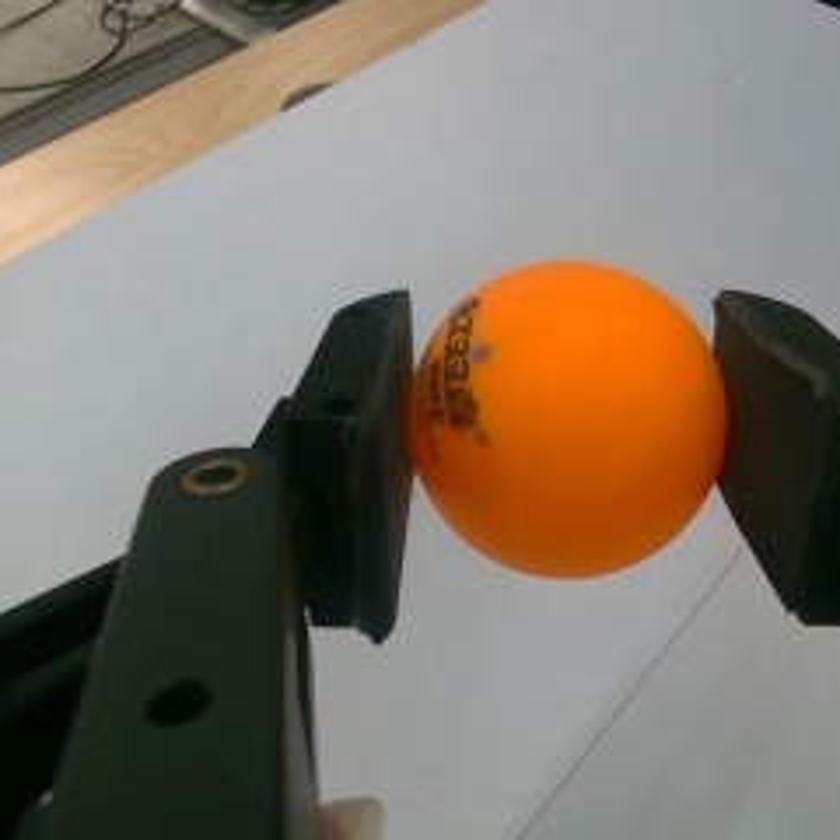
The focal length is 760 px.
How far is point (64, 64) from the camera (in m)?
1.706
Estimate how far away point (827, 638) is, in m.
0.223
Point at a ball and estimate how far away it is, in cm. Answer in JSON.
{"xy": [568, 421], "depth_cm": 8.9}
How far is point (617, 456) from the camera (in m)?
0.090
